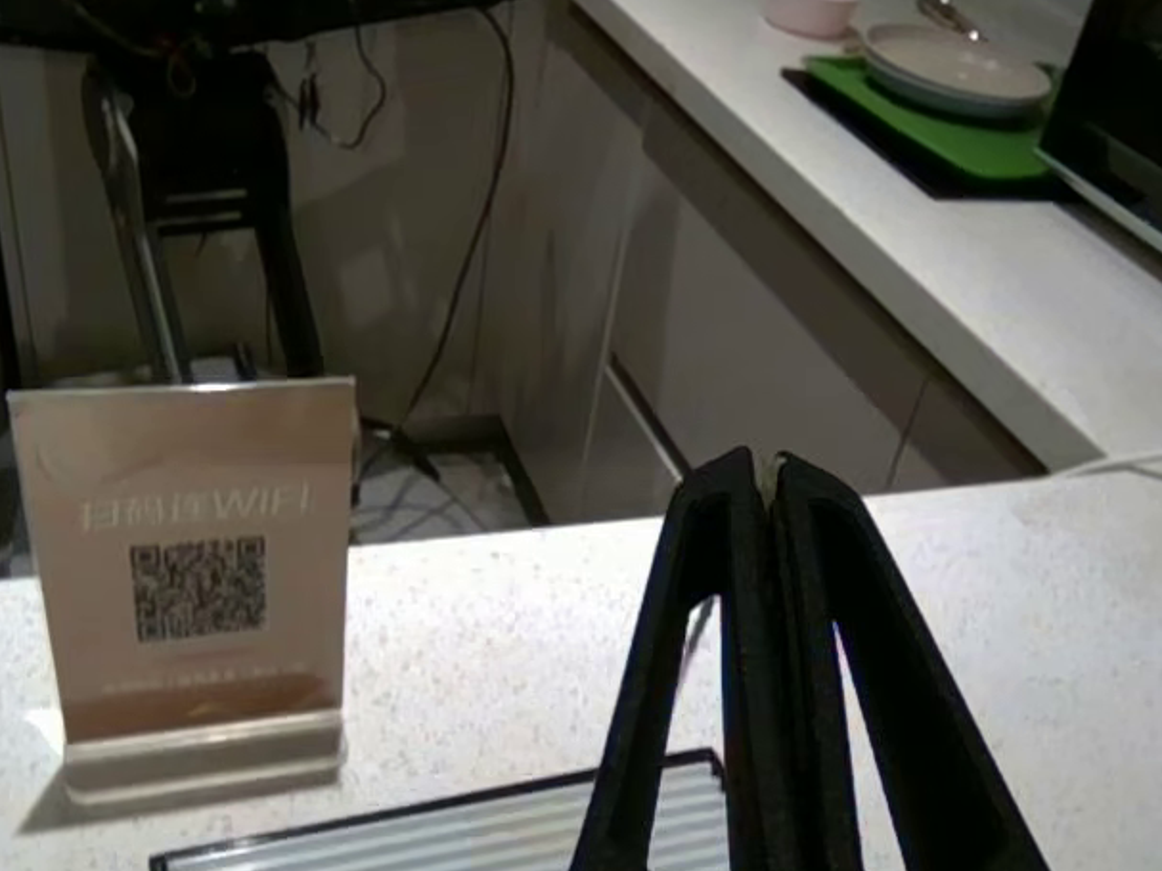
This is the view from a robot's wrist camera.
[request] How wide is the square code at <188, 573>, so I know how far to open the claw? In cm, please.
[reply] Approx. 4.4 centimeters.
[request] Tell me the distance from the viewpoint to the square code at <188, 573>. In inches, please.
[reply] Approx. 16.7 inches.
